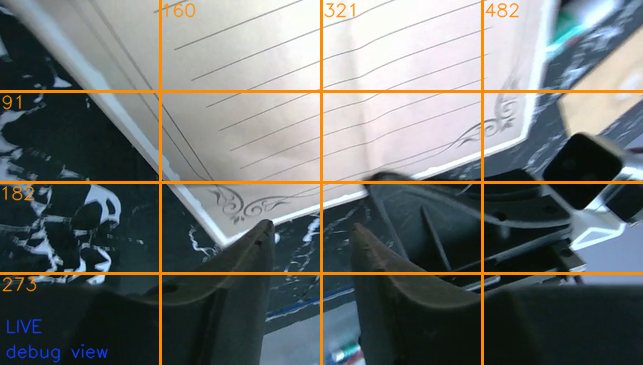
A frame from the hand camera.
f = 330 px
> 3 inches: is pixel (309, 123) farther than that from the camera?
Yes.
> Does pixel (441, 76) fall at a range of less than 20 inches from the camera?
Yes.
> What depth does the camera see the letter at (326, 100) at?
About 6.2 inches.
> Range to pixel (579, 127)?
About 15.2 inches.
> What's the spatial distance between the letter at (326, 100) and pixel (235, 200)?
About 2.9 inches.
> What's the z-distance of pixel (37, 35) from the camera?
About 3.5 inches.
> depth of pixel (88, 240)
About 6.0 inches.
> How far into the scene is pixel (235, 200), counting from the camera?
About 7.1 inches.
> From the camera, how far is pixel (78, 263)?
About 6.3 inches.
